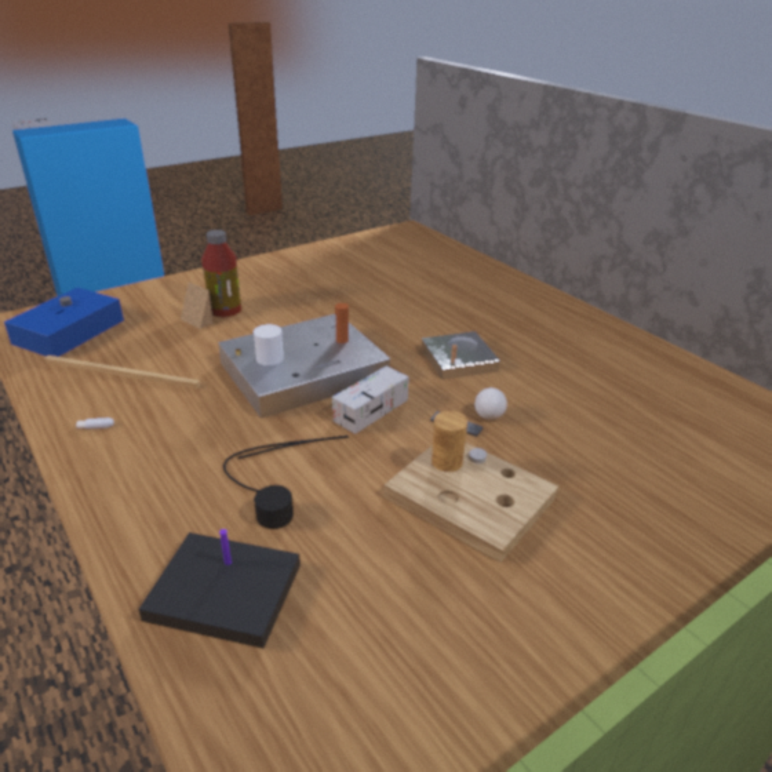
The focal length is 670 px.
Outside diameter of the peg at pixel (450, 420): 39mm
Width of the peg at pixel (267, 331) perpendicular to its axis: 39mm
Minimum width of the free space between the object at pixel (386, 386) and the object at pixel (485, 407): 96mm
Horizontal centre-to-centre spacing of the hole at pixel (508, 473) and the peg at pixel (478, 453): 43mm
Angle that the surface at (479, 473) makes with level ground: 0 deg
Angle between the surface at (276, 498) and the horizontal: 0 deg
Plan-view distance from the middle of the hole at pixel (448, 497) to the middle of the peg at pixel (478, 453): 82mm
